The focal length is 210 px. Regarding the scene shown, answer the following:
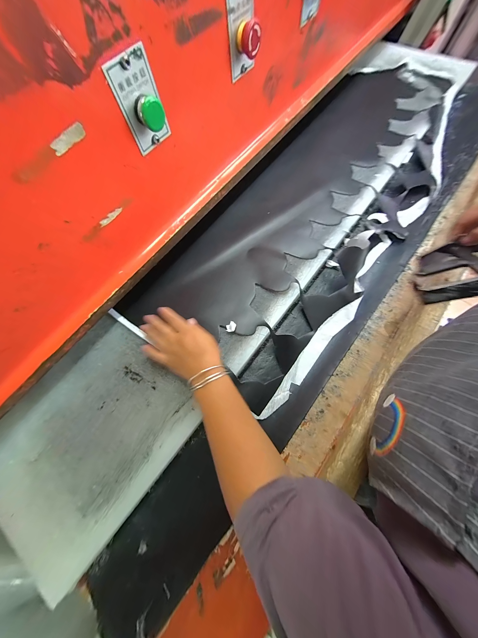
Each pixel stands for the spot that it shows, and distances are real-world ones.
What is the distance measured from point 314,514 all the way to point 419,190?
0.71 metres

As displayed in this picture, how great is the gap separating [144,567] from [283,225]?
659 millimetres

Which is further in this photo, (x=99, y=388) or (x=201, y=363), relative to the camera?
(x=99, y=388)

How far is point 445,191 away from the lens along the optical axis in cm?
50.5

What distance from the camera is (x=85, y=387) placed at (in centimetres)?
39.5

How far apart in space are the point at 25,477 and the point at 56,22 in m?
0.57

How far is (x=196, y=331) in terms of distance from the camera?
0.37m

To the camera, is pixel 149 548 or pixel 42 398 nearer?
pixel 149 548

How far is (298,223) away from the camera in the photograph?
48.8cm

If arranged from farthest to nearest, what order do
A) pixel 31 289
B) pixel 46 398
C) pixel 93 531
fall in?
pixel 46 398 → pixel 93 531 → pixel 31 289

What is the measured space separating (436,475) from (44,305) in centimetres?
48.0

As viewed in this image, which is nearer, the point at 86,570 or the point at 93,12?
the point at 93,12

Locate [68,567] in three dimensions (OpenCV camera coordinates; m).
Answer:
(-0.252, 0.366, 0.310)

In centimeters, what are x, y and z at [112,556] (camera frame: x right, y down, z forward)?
(-19.7, 37.1, 32.8)

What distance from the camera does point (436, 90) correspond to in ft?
2.00

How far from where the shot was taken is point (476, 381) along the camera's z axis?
164 millimetres

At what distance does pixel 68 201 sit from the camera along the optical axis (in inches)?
10.55

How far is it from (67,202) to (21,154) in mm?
57

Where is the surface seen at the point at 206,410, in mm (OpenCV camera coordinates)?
(-48, 136, 310)

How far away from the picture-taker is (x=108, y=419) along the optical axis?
0.36 meters

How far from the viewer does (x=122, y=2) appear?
0.687 ft

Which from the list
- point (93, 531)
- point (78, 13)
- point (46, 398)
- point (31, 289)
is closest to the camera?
point (78, 13)

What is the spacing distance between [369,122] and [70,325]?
34.44 inches
